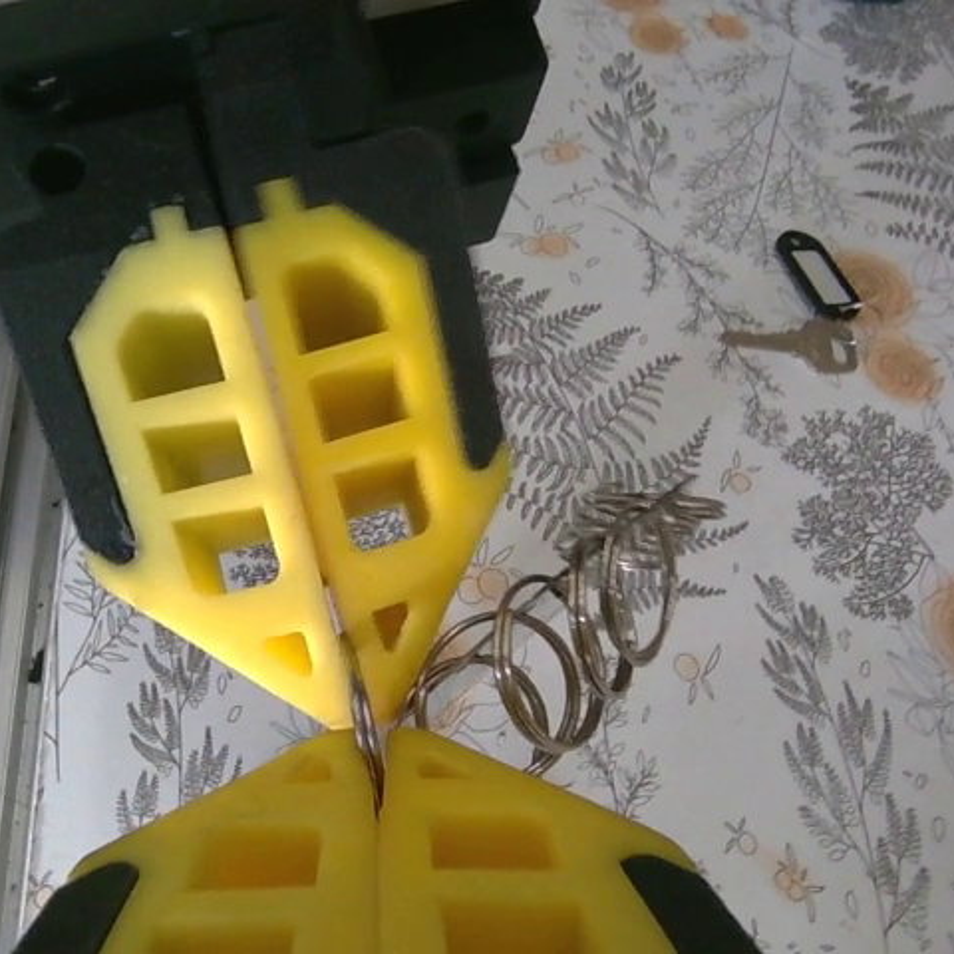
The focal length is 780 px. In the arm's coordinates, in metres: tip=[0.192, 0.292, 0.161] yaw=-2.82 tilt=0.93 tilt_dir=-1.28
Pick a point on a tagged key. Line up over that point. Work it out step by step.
Tagged key: pixel (817, 279)
Going straight down, the gripper lands at: (355, 843)
Gap right in the image ~ 0.193 m
Gap up in the image ~ 0.207 m
Image right, in the arm's axes = (cos(yaw), sin(yaw)) = (cos(-2.82), sin(-2.82)) = (-0.949, -0.316)
Image up, in the arm's axes = (-sin(yaw), cos(yaw)) = (0.316, -0.949)
Move = gap right * image right + gap up * image up = 0.193 * (-0.949, -0.316) + 0.207 * (0.316, -0.949) = (-0.118, -0.257) m
Target = tip + move = (0.192, 0.292) + (-0.118, -0.257) = (0.074, 0.035) m
Distance to move = sqrt((-0.118)**2 + (-0.257)**2) = 0.283 m
Already lined up (within 0.02 m)? 0.283 >= 0.02, so no
